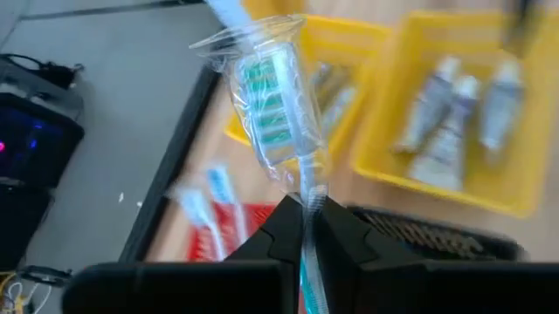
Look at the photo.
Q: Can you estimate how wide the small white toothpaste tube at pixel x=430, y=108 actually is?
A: 0.027 metres
